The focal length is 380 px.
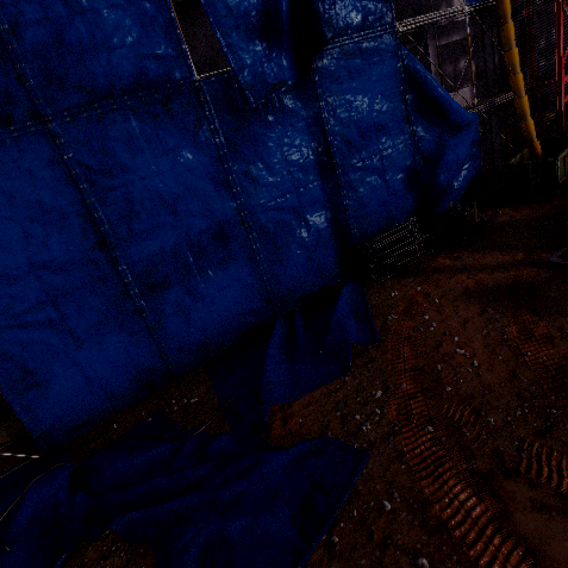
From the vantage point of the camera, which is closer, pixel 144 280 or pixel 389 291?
pixel 144 280

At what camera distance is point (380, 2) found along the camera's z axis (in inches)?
507

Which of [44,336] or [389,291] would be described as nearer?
[44,336]

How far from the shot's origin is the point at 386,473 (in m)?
7.36

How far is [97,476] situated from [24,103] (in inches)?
356

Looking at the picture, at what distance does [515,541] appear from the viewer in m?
5.93

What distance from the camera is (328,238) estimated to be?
14.0 meters

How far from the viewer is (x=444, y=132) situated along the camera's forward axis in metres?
15.8

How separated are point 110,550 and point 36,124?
9.43 metres

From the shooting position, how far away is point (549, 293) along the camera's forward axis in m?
10.6

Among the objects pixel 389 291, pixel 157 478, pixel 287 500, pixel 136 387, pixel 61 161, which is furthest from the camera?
pixel 389 291

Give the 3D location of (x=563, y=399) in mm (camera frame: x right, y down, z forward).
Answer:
(5385, 2206, 7611)

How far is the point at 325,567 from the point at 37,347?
8.51 m

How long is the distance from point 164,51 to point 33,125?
3.84 metres

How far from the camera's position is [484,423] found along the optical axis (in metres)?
7.69

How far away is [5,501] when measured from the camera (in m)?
9.09

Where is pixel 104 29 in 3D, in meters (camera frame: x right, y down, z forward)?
(-4.45, -6.31, 9.03)

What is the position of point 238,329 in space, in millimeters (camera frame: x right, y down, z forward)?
(-1548, 1499, 12916)

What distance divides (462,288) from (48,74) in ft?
41.7

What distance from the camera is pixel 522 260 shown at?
12437 millimetres

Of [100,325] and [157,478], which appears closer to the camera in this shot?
[157,478]

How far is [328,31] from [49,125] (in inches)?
353

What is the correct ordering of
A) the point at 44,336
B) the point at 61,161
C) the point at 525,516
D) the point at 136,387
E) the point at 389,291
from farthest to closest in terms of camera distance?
the point at 389,291
the point at 136,387
the point at 44,336
the point at 61,161
the point at 525,516
